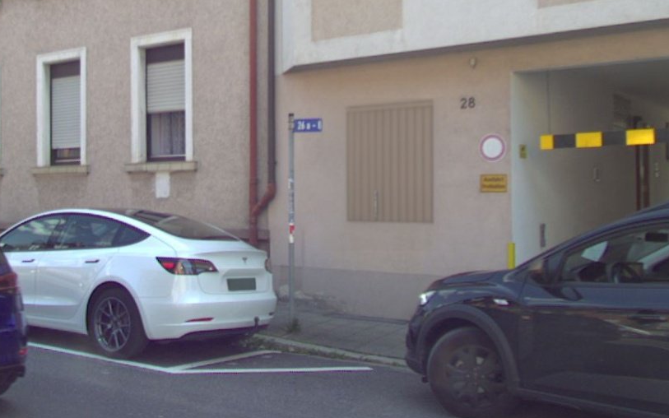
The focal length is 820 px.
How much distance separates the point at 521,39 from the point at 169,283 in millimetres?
4895

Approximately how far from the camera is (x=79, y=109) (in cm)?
1364

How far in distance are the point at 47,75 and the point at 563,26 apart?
8.87 m

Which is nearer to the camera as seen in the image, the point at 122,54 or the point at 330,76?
the point at 330,76

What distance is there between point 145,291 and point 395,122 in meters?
4.49

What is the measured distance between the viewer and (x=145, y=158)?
12.8m

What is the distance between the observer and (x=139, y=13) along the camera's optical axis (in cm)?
1263

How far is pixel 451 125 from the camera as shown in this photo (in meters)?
10.1

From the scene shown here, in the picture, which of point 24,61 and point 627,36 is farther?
point 24,61

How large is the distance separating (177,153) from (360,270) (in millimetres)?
3645

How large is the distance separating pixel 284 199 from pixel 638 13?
479cm

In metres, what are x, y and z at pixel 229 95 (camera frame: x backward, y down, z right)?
(-11.76, -1.59, -1.52)

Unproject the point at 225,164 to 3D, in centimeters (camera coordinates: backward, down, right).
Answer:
(-1180, -63, -159)

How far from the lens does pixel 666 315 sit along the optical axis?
203 inches

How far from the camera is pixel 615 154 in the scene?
45.1ft

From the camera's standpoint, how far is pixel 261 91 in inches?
452

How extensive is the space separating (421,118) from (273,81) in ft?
6.98

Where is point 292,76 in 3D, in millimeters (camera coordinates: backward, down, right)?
(-11195, -1757, -586)

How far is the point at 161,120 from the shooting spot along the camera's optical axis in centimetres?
1323

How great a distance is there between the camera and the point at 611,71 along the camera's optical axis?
40.7 ft

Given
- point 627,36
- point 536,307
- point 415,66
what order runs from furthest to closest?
1. point 415,66
2. point 627,36
3. point 536,307

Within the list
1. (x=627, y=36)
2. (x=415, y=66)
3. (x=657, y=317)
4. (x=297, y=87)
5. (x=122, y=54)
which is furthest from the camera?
(x=122, y=54)

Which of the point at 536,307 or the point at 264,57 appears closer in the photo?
the point at 536,307
